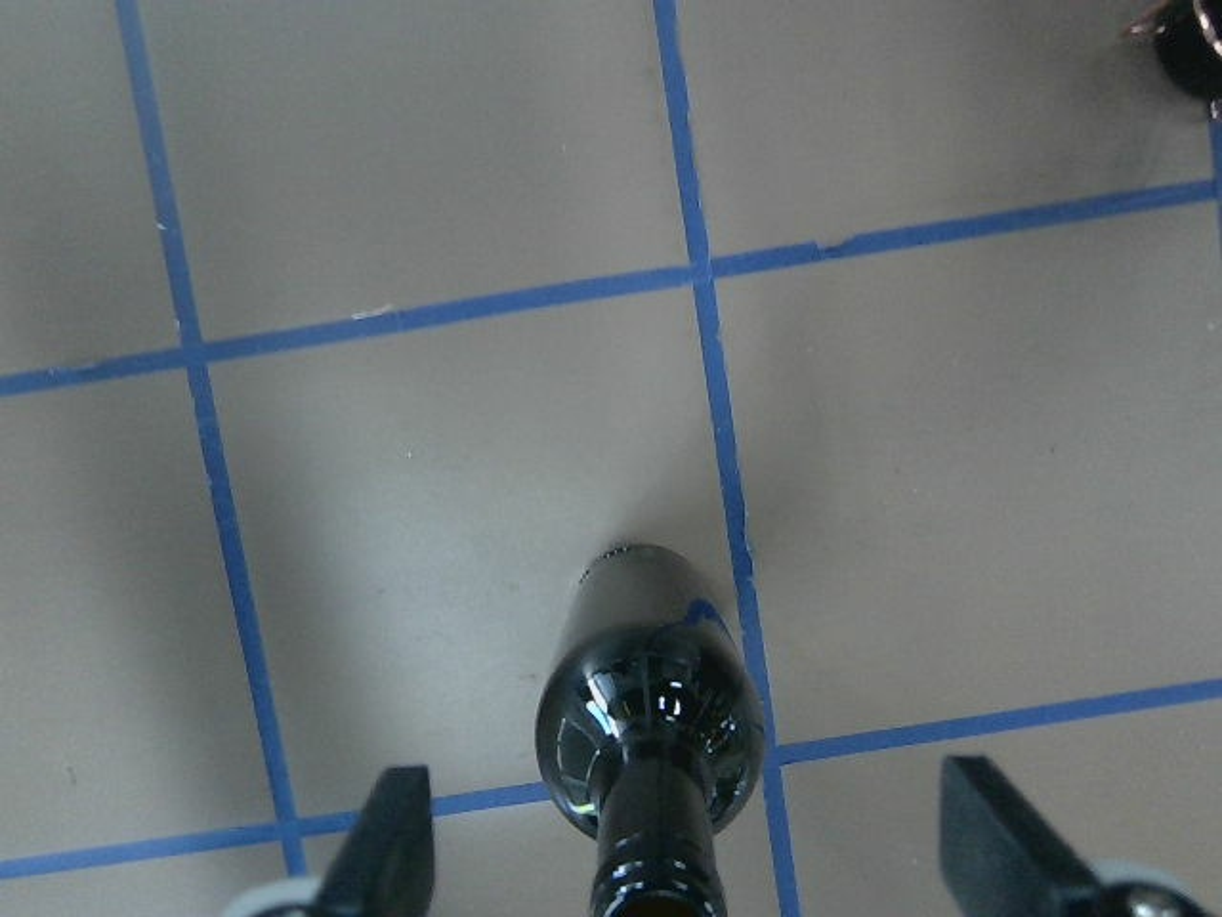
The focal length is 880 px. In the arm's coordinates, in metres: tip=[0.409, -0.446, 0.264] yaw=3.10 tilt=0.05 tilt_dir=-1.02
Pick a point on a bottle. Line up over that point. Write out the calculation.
Bottle: at (650, 698)
Spot straight below the gripper: (666, 633)
Offset right in the picture ~ -0.005 m
Offset up in the picture ~ -0.015 m
Picture right, in the arm's axes = (cos(yaw), sin(yaw)) = (cos(3.10), sin(3.10)) = (-0.999, 0.042)
Picture up, in the arm's axes = (-sin(yaw), cos(yaw)) = (-0.042, -0.999)
Move = offset right * picture right + offset up * picture up = -0.005 * (-0.999, 0.042) + (-0.015) * (-0.042, -0.999) = (0.006, 0.015) m
Target = tip + move = (0.409, -0.446) + (0.006, 0.015) = (0.415, -0.431) m
Length of the move = sqrt(0.006**2 + 0.015**2) = 0.016 m
Already lined up (within 0.02 m)? 0.016 < 0.02, so yes
